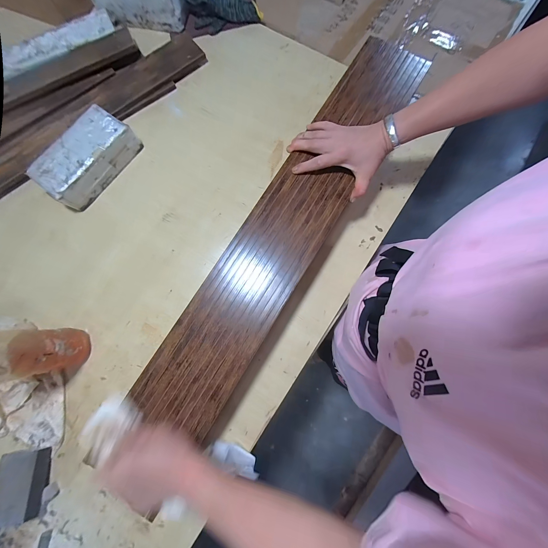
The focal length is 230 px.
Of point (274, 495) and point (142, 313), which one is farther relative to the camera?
point (142, 313)

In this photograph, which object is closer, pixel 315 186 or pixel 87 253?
pixel 315 186

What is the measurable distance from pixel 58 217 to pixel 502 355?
2.439 feet

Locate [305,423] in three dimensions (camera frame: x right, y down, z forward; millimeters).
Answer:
(157, 744, 1167)

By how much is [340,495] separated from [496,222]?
1.371 metres

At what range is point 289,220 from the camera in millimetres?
401

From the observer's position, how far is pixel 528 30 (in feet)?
0.850

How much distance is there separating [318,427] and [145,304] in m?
1.089

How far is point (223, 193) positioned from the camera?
513 mm

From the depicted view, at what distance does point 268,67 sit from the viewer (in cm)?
57.0

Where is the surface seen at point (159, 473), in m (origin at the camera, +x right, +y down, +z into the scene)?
(-0.141, 0.246, 0.289)

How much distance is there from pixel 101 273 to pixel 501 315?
0.616m

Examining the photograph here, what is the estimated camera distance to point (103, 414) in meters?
0.338

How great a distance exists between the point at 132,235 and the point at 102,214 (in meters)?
0.089

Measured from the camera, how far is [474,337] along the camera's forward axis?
0.173 m

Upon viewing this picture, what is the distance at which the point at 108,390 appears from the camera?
0.442 metres

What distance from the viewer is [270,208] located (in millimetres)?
405

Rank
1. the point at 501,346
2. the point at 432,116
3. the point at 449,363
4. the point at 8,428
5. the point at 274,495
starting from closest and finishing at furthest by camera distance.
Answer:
the point at 501,346
the point at 449,363
the point at 274,495
the point at 432,116
the point at 8,428

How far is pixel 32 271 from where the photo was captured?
509mm

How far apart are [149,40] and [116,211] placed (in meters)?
0.466

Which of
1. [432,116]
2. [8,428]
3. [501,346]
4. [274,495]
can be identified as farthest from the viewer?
[8,428]

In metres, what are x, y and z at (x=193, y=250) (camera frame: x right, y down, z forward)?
(-0.167, -0.049, 0.490)

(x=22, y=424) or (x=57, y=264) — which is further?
(x=57, y=264)
